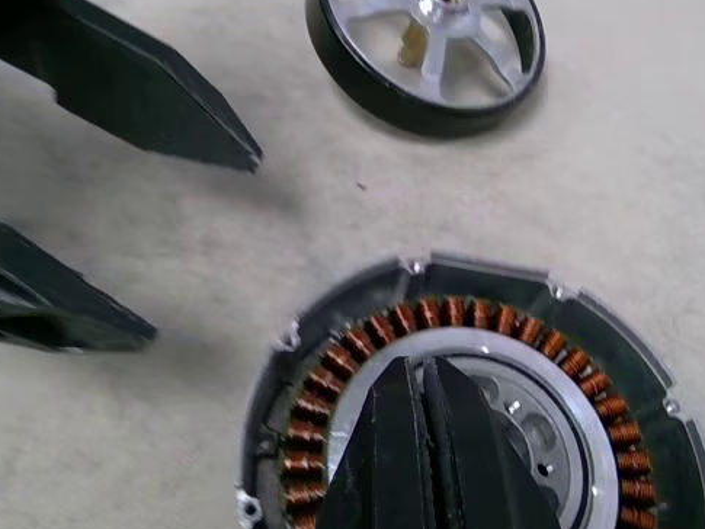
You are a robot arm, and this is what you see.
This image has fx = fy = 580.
[INFO] distance from camera to the point at (490, 82): 19.7 cm
[INFO] the point at (465, 77) distance from viewpoint: 19.6 cm
[INFO] depth reading for the point at (21, 255): 9.4 cm
[INFO] the point at (272, 410) camera depth: 11.1 cm
[INFO] the point at (272, 410) to the point at (21, 255) dist: 5.2 cm
